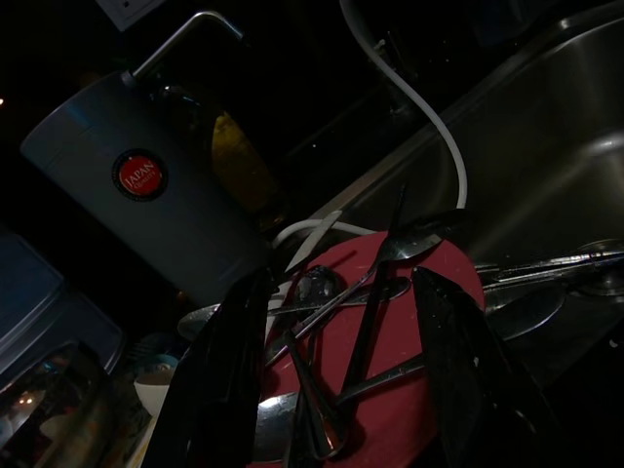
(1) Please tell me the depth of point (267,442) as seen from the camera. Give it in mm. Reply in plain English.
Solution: The depth of point (267,442) is 215 millimetres.
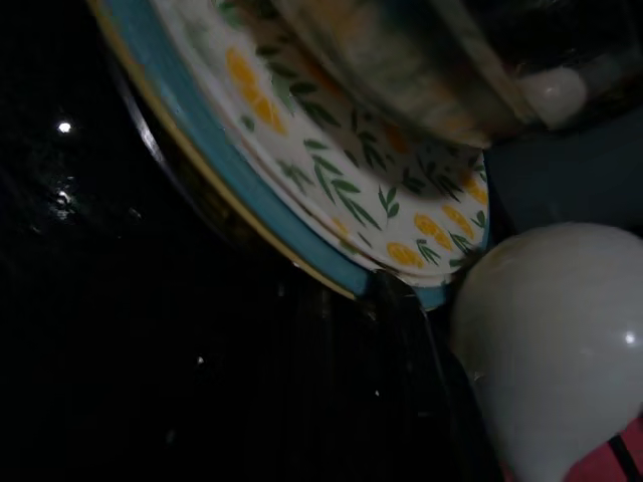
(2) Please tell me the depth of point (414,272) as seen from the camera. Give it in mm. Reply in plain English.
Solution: The depth of point (414,272) is 128 millimetres.
